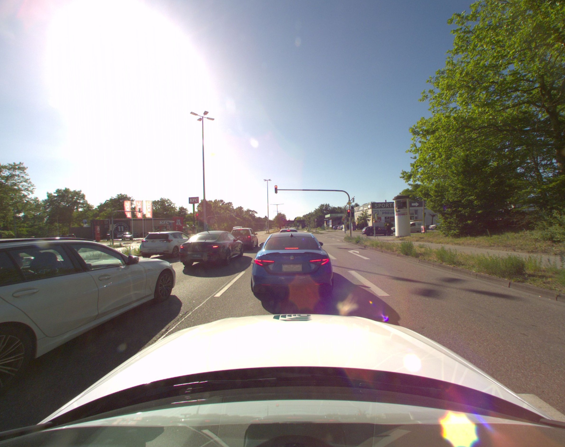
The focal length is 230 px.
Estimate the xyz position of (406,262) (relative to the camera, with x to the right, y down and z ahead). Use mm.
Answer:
(5362, 1662, 9728)

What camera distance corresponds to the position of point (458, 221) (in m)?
14.1

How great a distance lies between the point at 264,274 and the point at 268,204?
5778 centimetres

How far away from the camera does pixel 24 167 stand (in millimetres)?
22851

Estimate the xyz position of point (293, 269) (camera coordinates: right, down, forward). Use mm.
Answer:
(237, 930, 4715)

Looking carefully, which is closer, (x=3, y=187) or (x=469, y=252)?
(x=469, y=252)

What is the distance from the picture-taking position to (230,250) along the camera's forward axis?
10.1m

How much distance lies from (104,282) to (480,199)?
1802 centimetres

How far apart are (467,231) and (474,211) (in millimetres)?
1303

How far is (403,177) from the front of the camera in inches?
984

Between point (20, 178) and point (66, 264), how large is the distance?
29.9 meters

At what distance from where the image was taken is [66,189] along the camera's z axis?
262 feet

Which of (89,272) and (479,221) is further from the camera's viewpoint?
(479,221)

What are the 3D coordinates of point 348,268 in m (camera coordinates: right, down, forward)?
(2.40, 1.63, 8.24)

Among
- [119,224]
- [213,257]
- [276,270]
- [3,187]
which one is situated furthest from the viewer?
[119,224]

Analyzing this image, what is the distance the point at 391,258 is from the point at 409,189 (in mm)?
79222

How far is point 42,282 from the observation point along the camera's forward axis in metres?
2.66

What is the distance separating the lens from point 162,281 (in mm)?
4955

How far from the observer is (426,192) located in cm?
1718

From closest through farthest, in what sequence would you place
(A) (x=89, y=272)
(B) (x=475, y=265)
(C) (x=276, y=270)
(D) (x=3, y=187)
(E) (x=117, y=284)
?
1. (A) (x=89, y=272)
2. (E) (x=117, y=284)
3. (C) (x=276, y=270)
4. (B) (x=475, y=265)
5. (D) (x=3, y=187)

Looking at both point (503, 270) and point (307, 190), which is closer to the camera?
point (503, 270)

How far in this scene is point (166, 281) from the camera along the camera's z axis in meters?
5.13

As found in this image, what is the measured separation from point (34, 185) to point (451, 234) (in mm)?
37009
